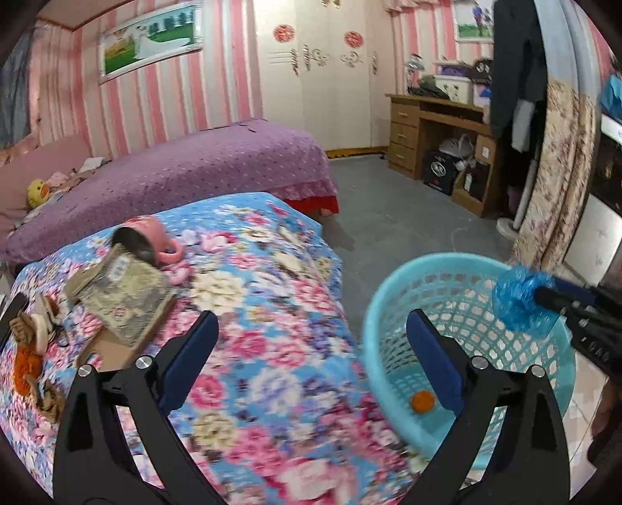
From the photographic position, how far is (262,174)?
3.107 ft

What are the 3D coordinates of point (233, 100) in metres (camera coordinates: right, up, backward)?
(-0.898, 1.703, -2.299)

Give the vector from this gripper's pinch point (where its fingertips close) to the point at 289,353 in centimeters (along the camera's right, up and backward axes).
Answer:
(-1.7, -5.1, -5.1)

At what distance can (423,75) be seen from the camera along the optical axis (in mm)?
1745

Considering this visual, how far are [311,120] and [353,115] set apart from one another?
1.572ft

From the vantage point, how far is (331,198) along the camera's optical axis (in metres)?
1.09

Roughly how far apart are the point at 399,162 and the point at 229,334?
7.170 ft

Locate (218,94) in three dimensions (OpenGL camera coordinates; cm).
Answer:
(-105.7, 175.1, -219.5)

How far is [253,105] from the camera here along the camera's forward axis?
2.42 metres

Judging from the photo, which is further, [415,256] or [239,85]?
[239,85]

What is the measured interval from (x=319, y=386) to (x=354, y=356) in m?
0.04

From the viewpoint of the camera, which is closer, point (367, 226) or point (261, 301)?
point (261, 301)

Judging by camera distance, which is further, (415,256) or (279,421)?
(415,256)

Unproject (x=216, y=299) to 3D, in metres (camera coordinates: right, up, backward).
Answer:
(-0.096, -0.054, -0.229)

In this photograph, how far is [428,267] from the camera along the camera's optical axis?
262 mm

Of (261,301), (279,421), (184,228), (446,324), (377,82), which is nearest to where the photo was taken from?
(279,421)

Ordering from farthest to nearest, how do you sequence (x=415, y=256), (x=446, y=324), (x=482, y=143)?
(x=482, y=143) > (x=415, y=256) > (x=446, y=324)

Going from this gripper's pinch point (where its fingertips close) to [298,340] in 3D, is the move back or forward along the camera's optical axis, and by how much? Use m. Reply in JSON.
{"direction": "forward", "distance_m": 0.061}

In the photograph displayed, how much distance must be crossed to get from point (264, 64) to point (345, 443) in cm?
246.8

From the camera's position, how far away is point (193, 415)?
0.13m

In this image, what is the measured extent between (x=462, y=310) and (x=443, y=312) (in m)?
0.03

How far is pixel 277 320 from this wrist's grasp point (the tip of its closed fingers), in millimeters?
90

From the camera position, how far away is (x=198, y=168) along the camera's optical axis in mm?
848

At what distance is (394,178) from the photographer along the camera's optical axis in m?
1.93

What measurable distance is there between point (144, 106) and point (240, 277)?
116.62 inches

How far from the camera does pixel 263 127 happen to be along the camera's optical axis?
1387 mm

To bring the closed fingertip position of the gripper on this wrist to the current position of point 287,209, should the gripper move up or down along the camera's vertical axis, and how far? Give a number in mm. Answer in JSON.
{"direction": "up", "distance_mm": 102}
